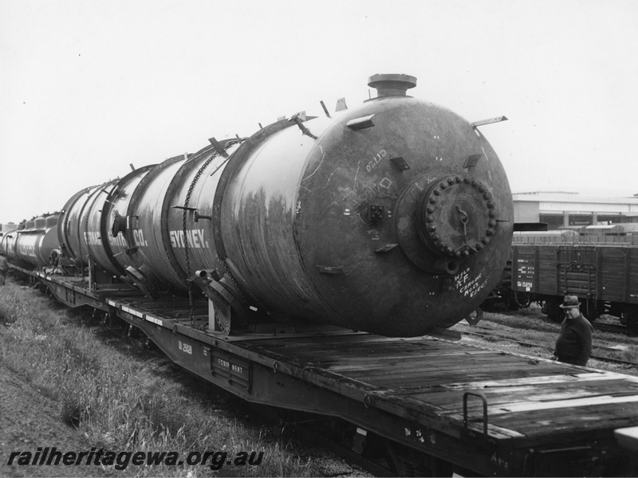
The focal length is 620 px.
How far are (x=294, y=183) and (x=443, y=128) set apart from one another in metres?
1.56

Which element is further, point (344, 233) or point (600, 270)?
point (600, 270)

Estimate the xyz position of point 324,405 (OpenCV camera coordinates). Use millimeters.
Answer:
(48, 1556, 5770)

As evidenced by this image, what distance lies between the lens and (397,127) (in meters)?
5.90

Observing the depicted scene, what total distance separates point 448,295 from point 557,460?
7.30 feet

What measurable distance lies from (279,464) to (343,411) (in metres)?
1.01

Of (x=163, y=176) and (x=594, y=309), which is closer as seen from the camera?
(x=163, y=176)

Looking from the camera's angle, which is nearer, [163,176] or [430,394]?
[430,394]

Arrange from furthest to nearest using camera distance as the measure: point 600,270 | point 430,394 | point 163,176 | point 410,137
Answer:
1. point 600,270
2. point 163,176
3. point 410,137
4. point 430,394

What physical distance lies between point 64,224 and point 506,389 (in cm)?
1609

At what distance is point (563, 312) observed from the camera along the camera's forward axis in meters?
17.5

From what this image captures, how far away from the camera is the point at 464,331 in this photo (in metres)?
15.1

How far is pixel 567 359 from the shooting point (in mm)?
7477

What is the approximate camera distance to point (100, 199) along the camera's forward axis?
14844mm

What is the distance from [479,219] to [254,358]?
2732 mm

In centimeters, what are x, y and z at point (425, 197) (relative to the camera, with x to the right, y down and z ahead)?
(97, -37, 564)

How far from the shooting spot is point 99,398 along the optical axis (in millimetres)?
7629

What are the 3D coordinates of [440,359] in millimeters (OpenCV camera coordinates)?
(1263, 1254, 6430)

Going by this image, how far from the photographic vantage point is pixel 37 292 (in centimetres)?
2494

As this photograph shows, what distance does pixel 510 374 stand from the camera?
5.73 metres

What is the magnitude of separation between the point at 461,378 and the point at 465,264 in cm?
115

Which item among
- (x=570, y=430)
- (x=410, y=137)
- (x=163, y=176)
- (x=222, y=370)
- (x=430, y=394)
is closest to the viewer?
(x=570, y=430)

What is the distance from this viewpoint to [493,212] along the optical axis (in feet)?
19.5
